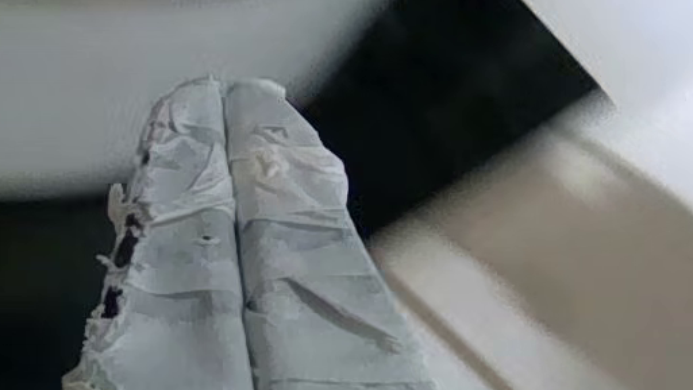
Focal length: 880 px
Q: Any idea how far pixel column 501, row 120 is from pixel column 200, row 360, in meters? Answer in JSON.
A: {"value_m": 0.319}
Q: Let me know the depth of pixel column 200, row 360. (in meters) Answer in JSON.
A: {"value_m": 0.085}
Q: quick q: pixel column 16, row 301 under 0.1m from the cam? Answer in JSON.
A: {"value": false}
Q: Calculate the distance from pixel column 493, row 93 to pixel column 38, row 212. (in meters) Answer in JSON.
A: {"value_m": 0.205}
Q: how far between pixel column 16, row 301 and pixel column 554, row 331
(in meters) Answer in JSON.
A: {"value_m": 0.202}
